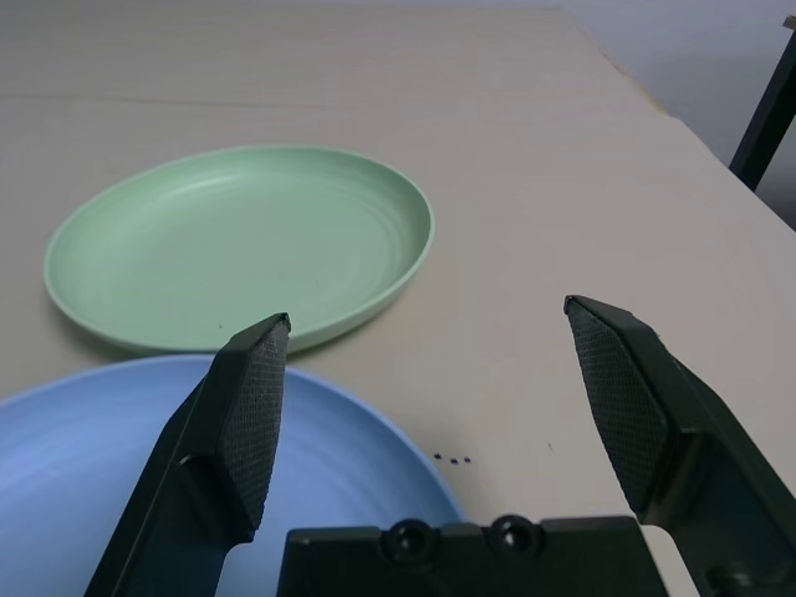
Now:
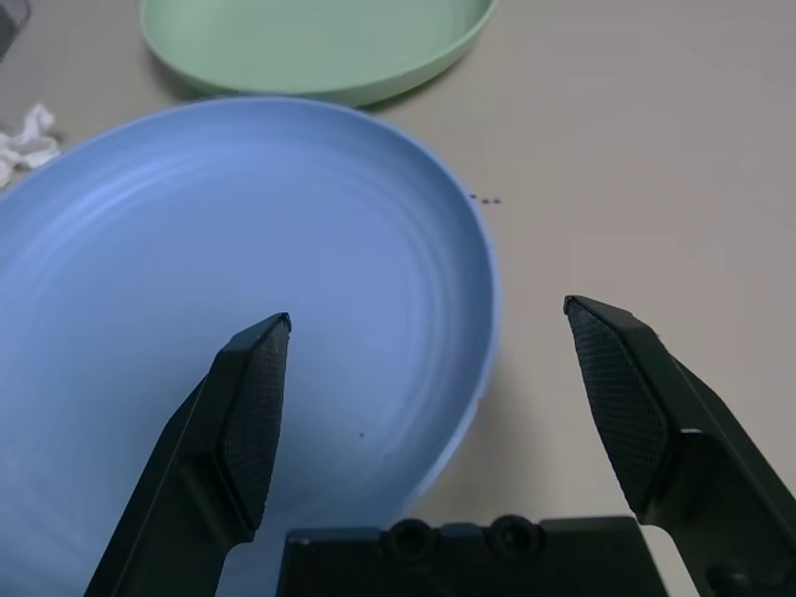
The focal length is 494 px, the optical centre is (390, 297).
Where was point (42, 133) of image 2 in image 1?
out of view
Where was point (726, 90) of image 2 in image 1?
[657, 313]
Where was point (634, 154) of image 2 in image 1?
hidden
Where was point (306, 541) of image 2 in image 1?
on the gripper
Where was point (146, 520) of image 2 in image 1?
on the gripper
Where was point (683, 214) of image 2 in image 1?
hidden
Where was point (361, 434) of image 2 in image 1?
out of view
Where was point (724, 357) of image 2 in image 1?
out of view
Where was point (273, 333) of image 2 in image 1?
on the gripper
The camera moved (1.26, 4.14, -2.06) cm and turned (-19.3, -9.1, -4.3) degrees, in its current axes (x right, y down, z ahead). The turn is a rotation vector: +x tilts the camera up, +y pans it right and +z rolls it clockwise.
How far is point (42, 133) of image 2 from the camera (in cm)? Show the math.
In image 1: out of view, so can't triangulate
Depth ~ 24.8 cm
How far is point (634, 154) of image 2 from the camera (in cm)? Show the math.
In image 1: hidden, so can't triangulate
Depth ~ 21.9 cm
